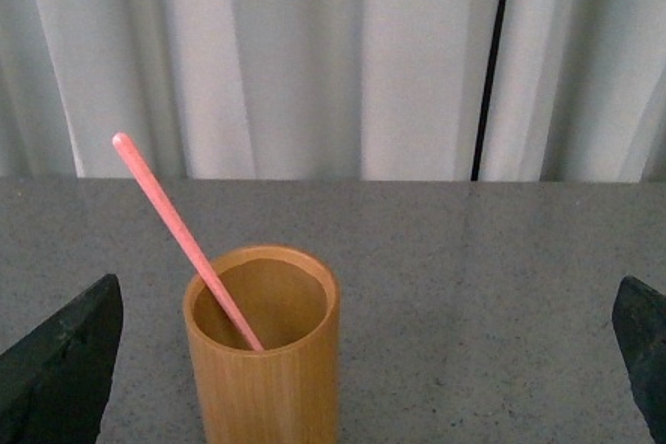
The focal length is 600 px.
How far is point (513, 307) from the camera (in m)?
0.48
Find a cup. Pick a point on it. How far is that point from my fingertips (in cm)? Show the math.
Where the fingertips would meet: at (354, 292), depth ~ 10.0 cm
Cup: at (268, 402), depth ~ 29.2 cm
Forward = object depth - fingertip depth = 29.2 - 10.0 = 19.2 cm
Right of the fingertips ~ -2.7 cm
Down from the fingertips ~ 9.7 cm
Total distance = sqrt(forward**2 + right**2 + down**2) = sqrt(19.2**2 + (-2.7)**2 + 9.7**2) = 21.7 cm
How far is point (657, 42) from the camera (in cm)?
56.1
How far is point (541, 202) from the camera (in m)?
0.60
